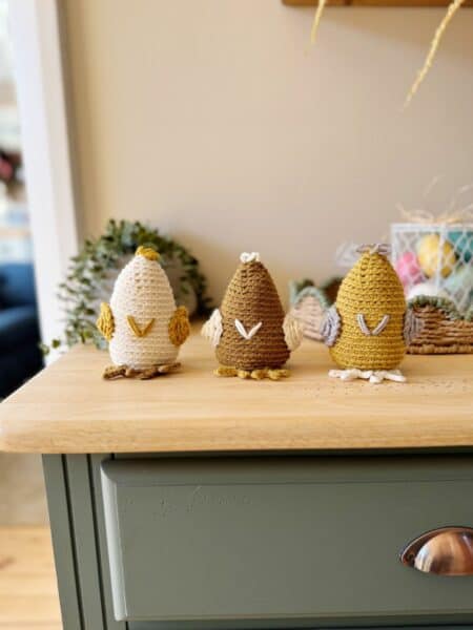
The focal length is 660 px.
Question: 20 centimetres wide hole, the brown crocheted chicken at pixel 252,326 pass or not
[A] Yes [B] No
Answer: A

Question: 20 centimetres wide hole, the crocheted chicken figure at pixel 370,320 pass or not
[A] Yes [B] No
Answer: A

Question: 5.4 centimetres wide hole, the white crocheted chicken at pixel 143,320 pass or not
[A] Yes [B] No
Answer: B

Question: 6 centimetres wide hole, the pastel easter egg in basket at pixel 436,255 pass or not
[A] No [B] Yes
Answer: B

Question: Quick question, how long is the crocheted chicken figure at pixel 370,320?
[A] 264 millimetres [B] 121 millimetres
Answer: B

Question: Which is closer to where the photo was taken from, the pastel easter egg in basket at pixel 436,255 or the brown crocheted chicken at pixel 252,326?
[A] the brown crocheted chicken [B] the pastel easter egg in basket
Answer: A

